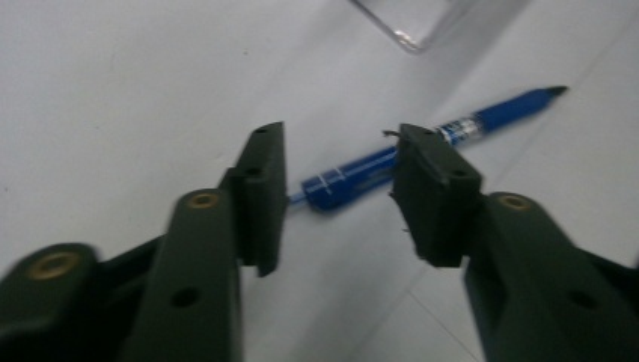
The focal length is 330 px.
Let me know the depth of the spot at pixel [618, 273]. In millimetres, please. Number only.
68
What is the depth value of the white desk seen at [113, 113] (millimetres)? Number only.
139
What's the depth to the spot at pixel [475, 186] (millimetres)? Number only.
78
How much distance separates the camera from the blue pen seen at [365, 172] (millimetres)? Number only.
134
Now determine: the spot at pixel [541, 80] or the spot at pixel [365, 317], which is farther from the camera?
spot at pixel [541, 80]
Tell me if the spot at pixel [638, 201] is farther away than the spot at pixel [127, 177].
yes
